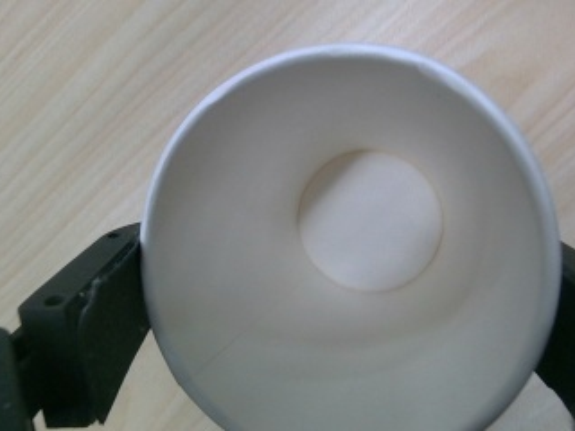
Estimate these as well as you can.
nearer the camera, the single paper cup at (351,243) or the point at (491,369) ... the point at (491,369)
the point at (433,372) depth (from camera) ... 8.2 centimetres
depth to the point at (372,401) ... 8.4 centimetres
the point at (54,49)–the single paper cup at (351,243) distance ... 16.4 centimetres
